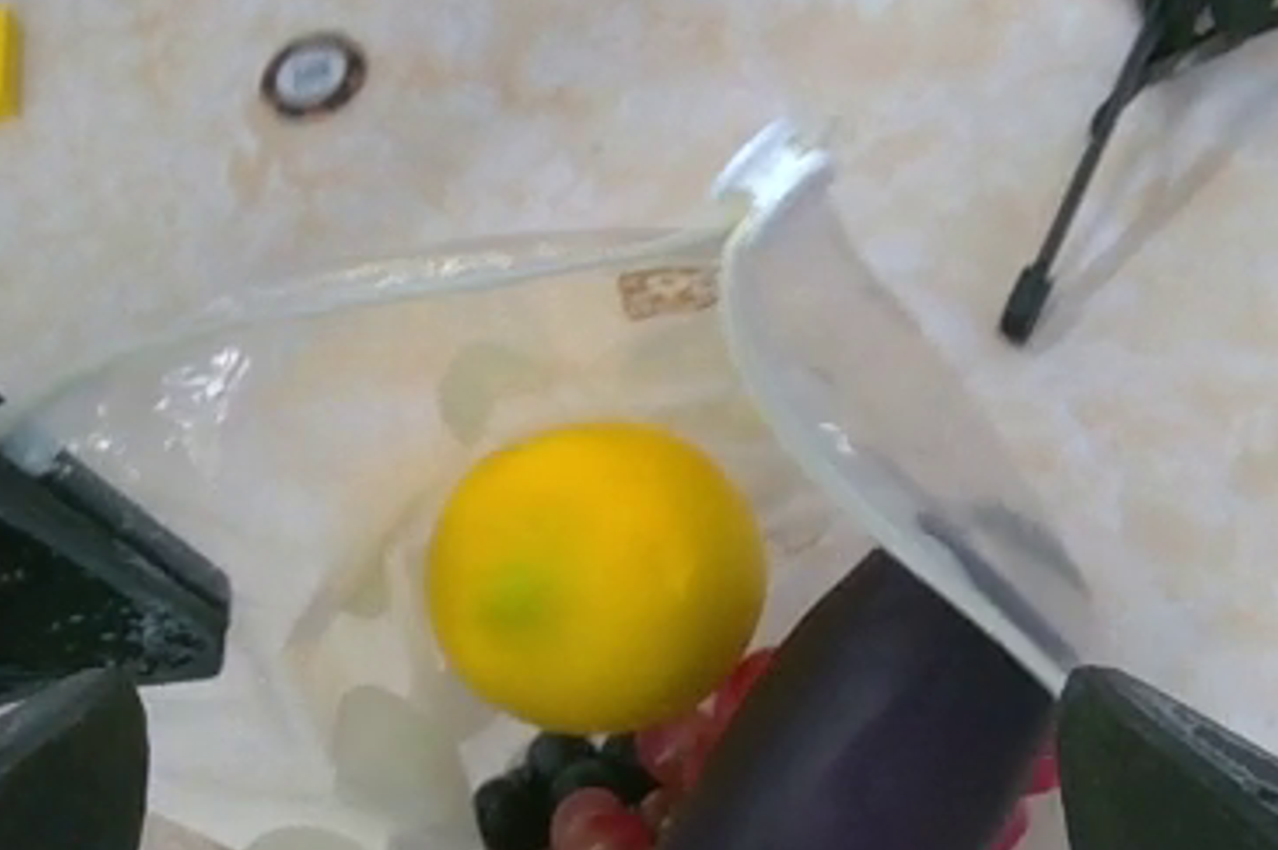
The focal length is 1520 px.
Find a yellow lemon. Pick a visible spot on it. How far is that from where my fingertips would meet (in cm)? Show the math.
Where the fingertips would meet: at (601, 699), depth ≈ 14.9 cm
Yellow lemon: at (593, 568), depth ≈ 27.5 cm
Ahead = object depth - fingertip depth = 27.5 - 14.9 = 12.6 cm
Right of the fingertips ≈ -0.5 cm
Down from the fingertips ≈ -0.6 cm
Total distance = √(ahead² + right² + down²) = √(12.6² + (-0.5)² + (-0.6)²) = 12.6 cm
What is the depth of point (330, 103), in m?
0.548
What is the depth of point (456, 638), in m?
0.283
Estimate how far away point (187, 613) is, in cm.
23.3
